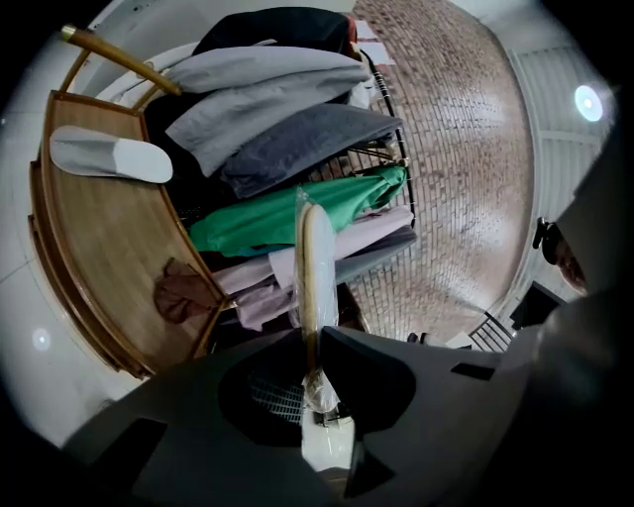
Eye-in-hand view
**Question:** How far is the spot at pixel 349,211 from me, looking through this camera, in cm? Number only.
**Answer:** 41.0

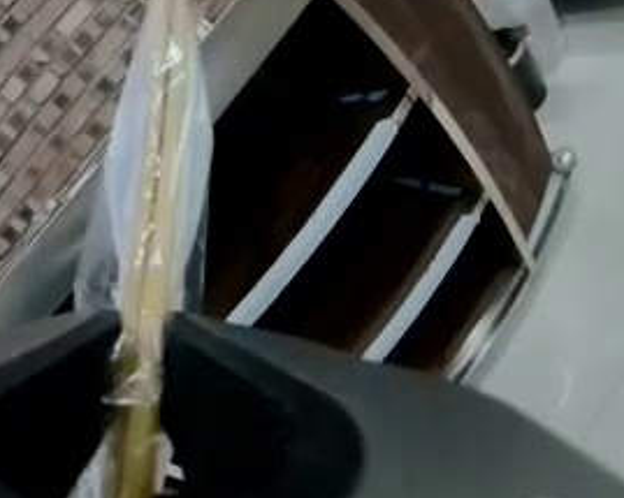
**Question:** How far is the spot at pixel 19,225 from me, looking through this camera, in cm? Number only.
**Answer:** 70.3

